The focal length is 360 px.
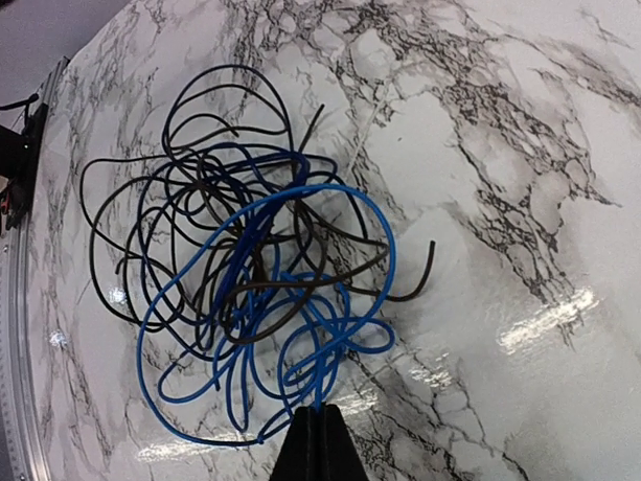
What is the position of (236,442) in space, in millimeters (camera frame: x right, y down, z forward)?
(-38, 93, 145)

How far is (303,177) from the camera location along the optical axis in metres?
0.157

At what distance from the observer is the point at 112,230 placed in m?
0.229

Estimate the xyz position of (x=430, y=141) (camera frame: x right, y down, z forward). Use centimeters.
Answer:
(4.8, -4.3, 14.9)

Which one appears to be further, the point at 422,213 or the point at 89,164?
the point at 89,164

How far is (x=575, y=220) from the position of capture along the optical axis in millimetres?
115

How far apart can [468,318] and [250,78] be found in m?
0.183

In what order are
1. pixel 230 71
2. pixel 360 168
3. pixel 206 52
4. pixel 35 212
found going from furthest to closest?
pixel 35 212
pixel 206 52
pixel 230 71
pixel 360 168

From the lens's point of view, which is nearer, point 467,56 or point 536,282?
point 536,282

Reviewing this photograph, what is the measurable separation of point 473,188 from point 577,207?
0.146 ft

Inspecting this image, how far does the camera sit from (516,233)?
125 mm

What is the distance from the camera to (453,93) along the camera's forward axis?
0.492ft

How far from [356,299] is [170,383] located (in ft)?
0.367

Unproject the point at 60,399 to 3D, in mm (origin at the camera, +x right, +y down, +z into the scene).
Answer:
(-206, 127, 216)

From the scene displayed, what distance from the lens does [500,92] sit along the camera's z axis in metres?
0.140

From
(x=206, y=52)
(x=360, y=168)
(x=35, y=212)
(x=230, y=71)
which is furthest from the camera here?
(x=35, y=212)

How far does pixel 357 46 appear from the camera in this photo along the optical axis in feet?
0.592

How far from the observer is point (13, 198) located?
34.7cm

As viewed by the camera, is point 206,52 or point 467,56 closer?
point 467,56

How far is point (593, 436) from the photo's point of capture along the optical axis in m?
0.092

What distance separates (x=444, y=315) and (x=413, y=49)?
13.2 cm

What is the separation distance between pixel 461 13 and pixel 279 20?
122 millimetres

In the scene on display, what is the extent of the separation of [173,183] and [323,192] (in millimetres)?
95
